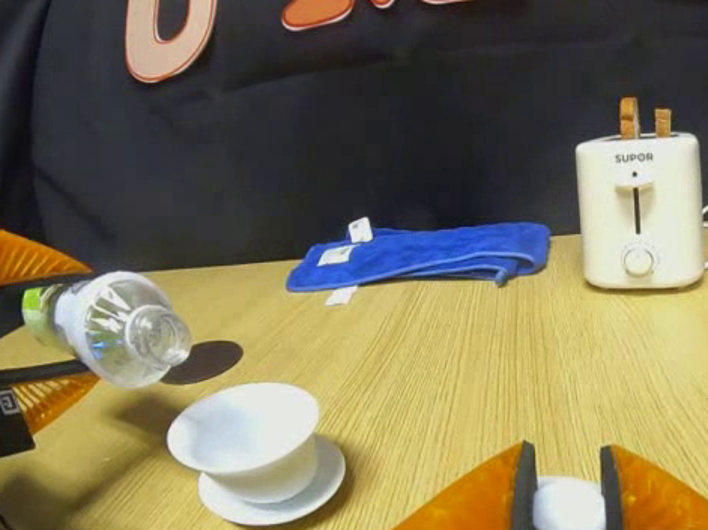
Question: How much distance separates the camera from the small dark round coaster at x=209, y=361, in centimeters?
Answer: 47.6 cm

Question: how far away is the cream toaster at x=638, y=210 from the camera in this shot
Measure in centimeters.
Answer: 39.5 cm

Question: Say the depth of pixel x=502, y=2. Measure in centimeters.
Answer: 57.8 cm

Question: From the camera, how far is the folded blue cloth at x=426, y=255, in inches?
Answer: 25.2 in

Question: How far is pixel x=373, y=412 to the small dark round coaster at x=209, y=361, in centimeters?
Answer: 22.4 cm

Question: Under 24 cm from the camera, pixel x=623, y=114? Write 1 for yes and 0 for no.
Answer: 0

